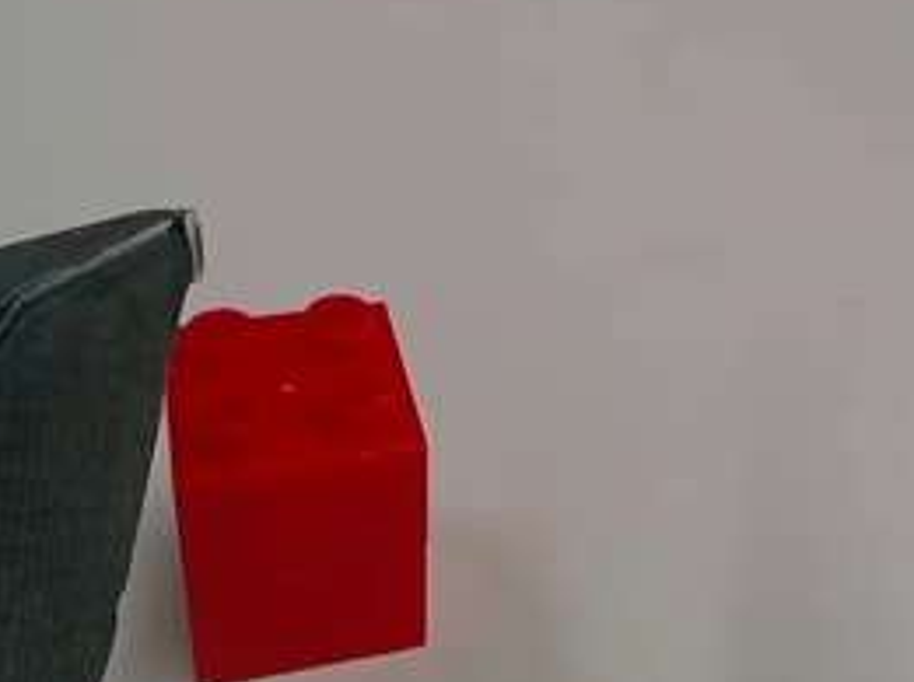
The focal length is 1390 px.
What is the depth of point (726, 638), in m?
0.20
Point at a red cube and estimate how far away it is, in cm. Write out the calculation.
Location: (299, 435)
Endpoints: (281, 318), (323, 661)
Size in pixels = √((323 − 281)² + (661 − 318)²) = 346 px
Physical size ≈ 4.5 cm
Depth = focal length × physical size / size in pixels = 1390 × 4.5 / 346 = 18.1 cm
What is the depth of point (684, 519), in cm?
21.6
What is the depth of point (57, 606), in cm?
7.5
